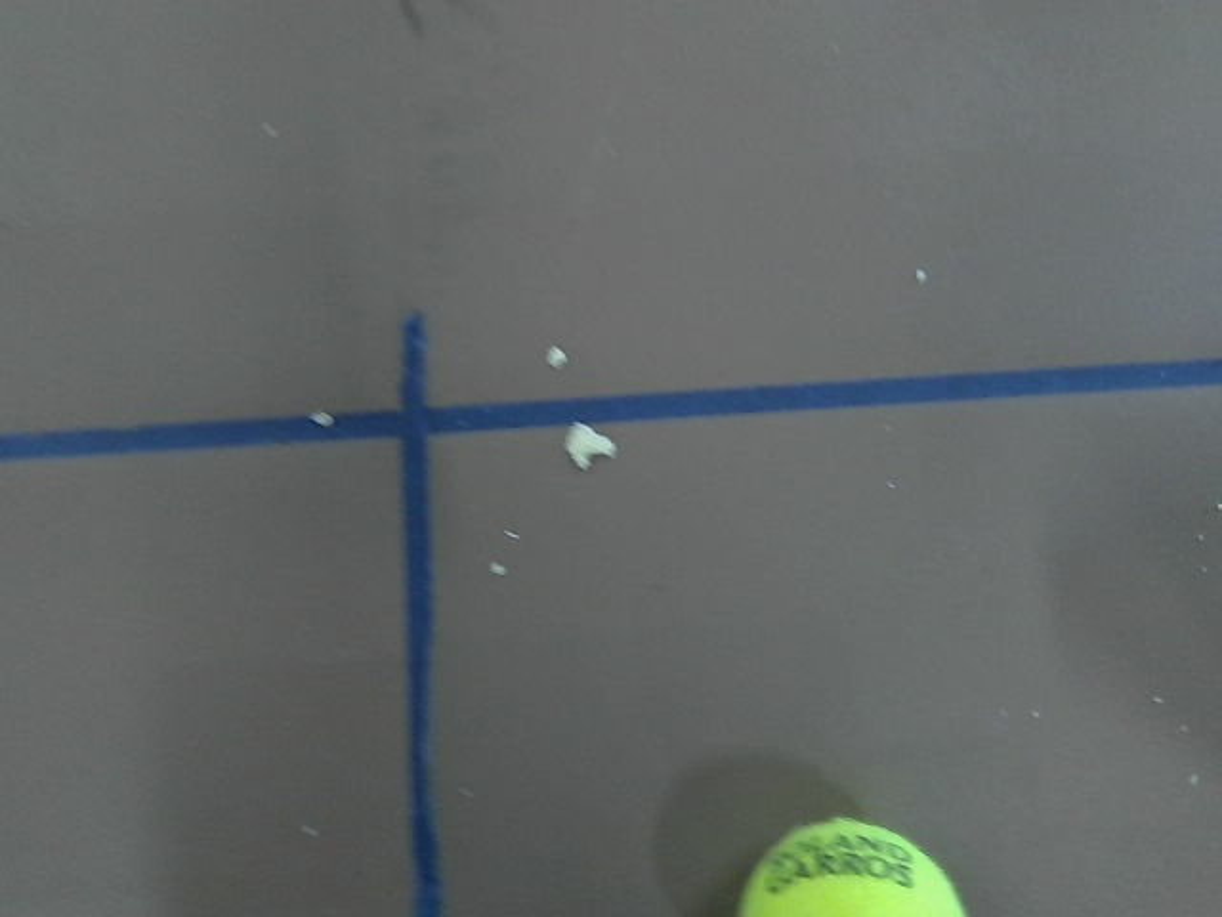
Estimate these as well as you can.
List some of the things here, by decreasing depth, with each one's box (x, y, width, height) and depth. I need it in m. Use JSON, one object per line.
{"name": "white paint chip", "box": [563, 422, 54, 48], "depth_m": 0.321}
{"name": "yellow tennis ball", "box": [739, 820, 225, 97], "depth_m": 0.270}

